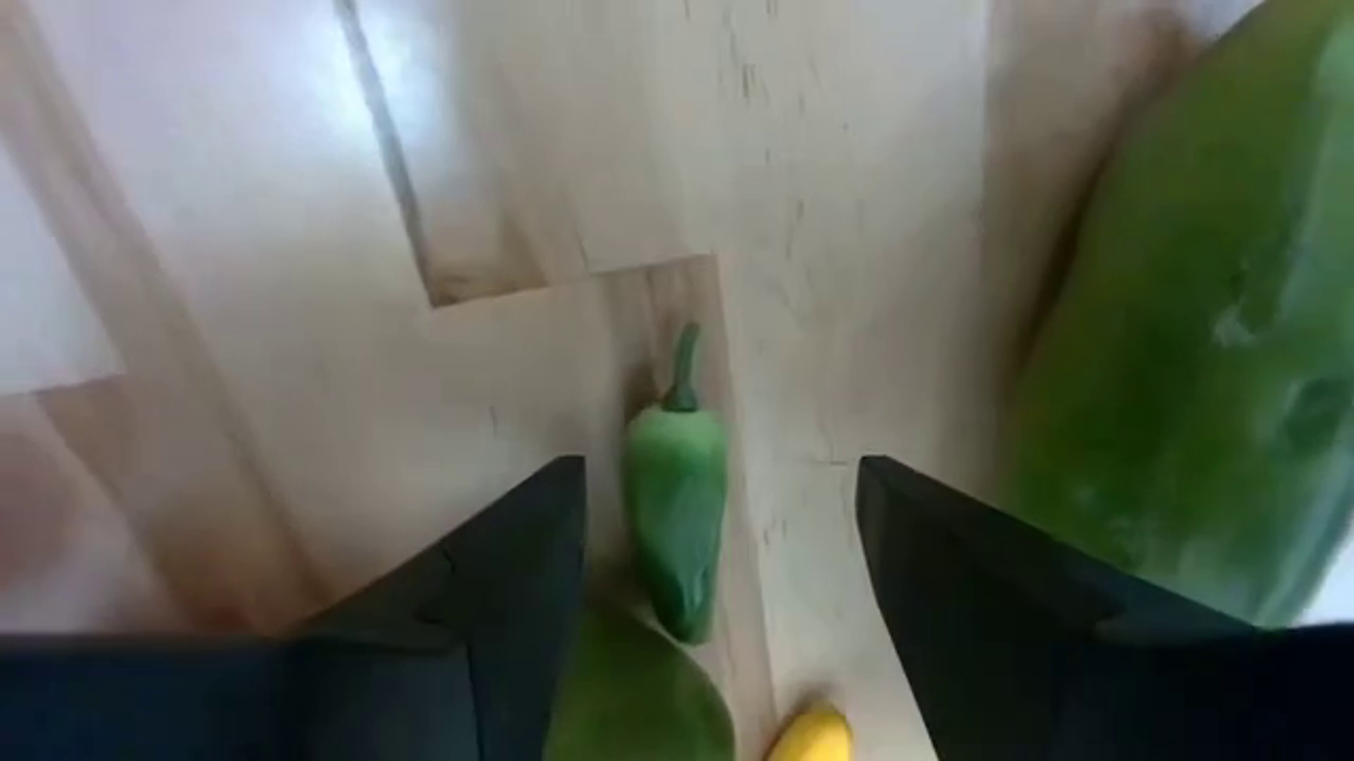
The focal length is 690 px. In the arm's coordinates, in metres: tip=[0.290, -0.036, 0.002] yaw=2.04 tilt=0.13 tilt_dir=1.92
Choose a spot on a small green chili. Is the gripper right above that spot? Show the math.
Small green chili: pixel (678, 497)
Where the gripper would land: (733, 480)
Error right in the image ≈ -0.009 m
Error up in the image ≈ -0.001 m
Image right, in the arm's axes = (cos(yaw), sin(yaw)) = (cos(2.04), sin(2.04)) = (-0.452, 0.892)
Image up, in the arm's axes = (-sin(yaw), cos(yaw)) = (-0.892, -0.452)
Move = error right × image right + error up × image up = -0.009 × (-0.452, 0.892) + (-0.001) × (-0.892, -0.452) = (0.005, -0.008) m
Target = tip + move = (0.290, -0.036) + (0.005, -0.008) = (0.295, -0.044) m
Length of the move = √(0.005² + (-0.008)²) = 0.009 m
Lined up (within 0.02 m)? 0.009 < 0.02, so yes
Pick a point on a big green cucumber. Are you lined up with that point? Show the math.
Big green cucumber: pixel (1206, 318)
Where the gripper would land: (733, 480)
Error right in the image ≈ 0.059 m
Error up in the image ≈ 0.031 m
Image right, in the arm's axes = (cos(yaw), sin(yaw)) = (cos(2.04), sin(2.04)) = (-0.452, 0.892)
Image up, in the arm's axes = (-sin(yaw), cos(yaw)) = (-0.892, -0.452)
Move = error right × image right + error up × image up = 0.059 × (-0.452, 0.892) + 0.031 × (-0.892, -0.452) = (-0.054, 0.039) m
Target = tip + move = (0.290, -0.036) + (-0.054, 0.039) = (0.236, 0.003) m
Length of the move = √((-0.054)² + 0.039²) = 0.067 m
Lined up (within 0.02 m)? 0.067 ≥ 0.02, so no
